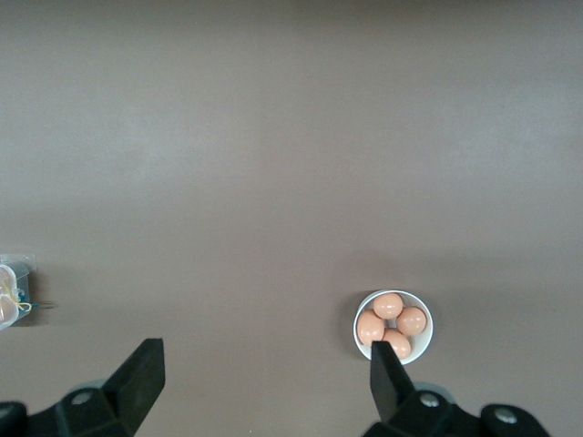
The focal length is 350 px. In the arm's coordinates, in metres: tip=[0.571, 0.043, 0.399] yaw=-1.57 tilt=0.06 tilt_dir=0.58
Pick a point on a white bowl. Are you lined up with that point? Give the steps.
White bowl: at (420, 341)
Spot straight below the gripper: (292, 240)
Offset right in the image ≈ 0.190 m
Offset up in the image ≈ -0.151 m
Image right, in the arm's axes = (cos(yaw), sin(yaw)) = (cos(-1.57), sin(-1.57)) = (0.001, -1.000)
Image up, in the arm's axes = (-sin(yaw), cos(yaw)) = (1.000, 0.001)
Move = offset right · image right + offset up · image up = 0.190 · (0.001, -1.000) + (-0.151) · (1.000, 0.001) = (-0.151, -0.190) m
Goal = tip + move = (0.571, 0.043) + (-0.151, -0.190) = (0.420, -0.147) m
Distance to move = √((-0.151)² + (-0.190)²) = 0.243 m
Lined up (within 0.02 m)? 0.243 ≥ 0.02, so no
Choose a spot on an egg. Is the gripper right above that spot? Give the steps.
Egg: at (412, 320)
Spot straight below the gripper: (292, 240)
Offset right in the image ≈ 0.176 m
Offset up in the image ≈ -0.116 m
Image right, in the arm's axes = (cos(yaw), sin(yaw)) = (cos(-1.57), sin(-1.57)) = (0.001, -1.000)
Image up, in the arm's axes = (-sin(yaw), cos(yaw)) = (1.000, 0.001)
Move = offset right · image right + offset up · image up = 0.176 · (0.001, -1.000) + (-0.116) · (1.000, 0.001) = (-0.116, -0.176) m
Goal = tip + move = (0.571, 0.043) + (-0.116, -0.176) = (0.455, -0.133) m
Distance to move = √((-0.116)² + (-0.176)²) = 0.211 m
Lined up (within 0.02 m)? 0.211 ≥ 0.02, so no
